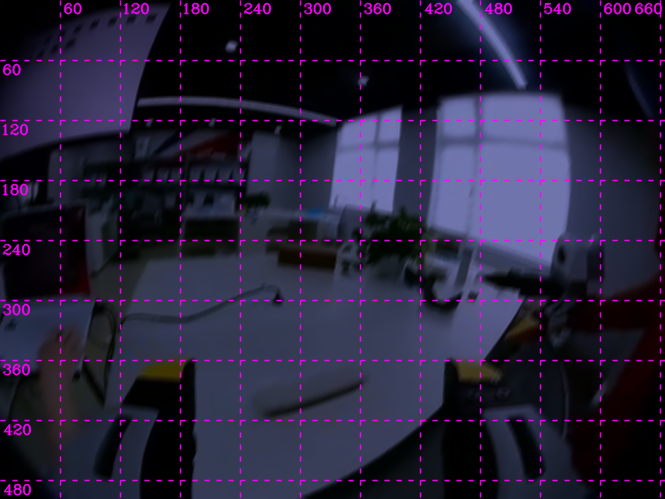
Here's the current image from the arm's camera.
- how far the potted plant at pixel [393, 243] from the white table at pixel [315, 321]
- Roughly 64.0 centimetres
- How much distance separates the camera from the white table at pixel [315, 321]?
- Roughly 69.6 centimetres
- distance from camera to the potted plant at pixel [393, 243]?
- Roughly 115.8 centimetres
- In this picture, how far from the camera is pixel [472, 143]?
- Roughly 218.8 centimetres
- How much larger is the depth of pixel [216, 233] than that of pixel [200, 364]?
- Roughly 439.6 centimetres
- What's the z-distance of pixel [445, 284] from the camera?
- Roughly 117.4 centimetres
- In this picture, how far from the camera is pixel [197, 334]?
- Roughly 51.7 centimetres
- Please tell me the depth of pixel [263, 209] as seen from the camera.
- Roughly 365.3 centimetres
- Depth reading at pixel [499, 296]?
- Roughly 106.0 centimetres
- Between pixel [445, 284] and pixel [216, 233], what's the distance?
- Roughly 491.3 centimetres
